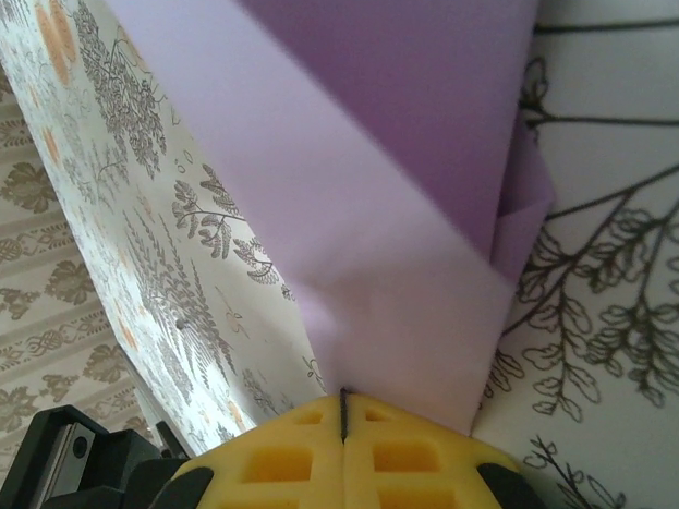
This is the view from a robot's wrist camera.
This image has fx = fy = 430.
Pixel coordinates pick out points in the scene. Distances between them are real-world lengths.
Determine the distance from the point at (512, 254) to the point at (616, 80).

around 21mm

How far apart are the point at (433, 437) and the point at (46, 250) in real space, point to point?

around 669mm

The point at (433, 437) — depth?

around 71mm

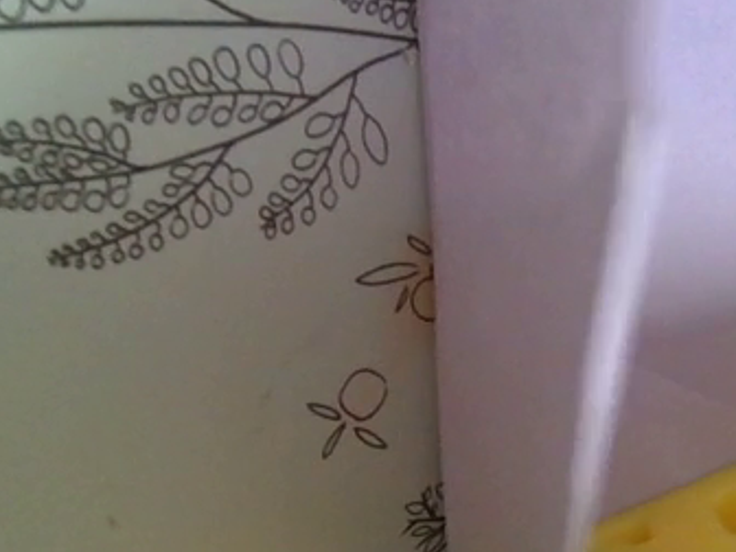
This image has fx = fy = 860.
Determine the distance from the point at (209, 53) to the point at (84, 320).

around 24mm

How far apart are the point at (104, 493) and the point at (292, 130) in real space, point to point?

around 36mm

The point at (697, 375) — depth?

around 94mm

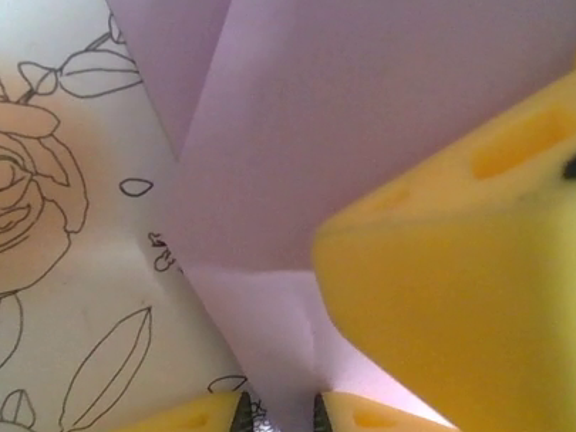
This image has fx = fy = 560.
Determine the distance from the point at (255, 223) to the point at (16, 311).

around 35mm

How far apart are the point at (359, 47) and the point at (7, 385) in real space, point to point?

around 66mm

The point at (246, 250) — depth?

around 83mm

